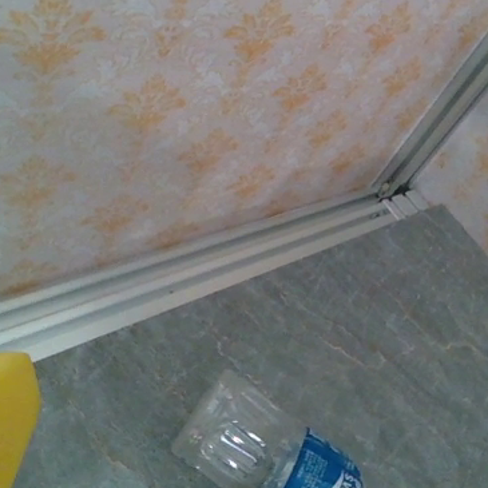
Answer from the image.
Which appears later when sweeping across the photo from right to left, the blue-capped bottle located at (237, 439) or the blue label located at (324, 468)?
[a] the blue label
[b] the blue-capped bottle
Answer:
[b]
If the photo were rotated 180 degrees, which side of the blue label located at (324, 468) would the blue-capped bottle located at (237, 439) be on, right or left?
[a] left
[b] right
Answer:
[b]
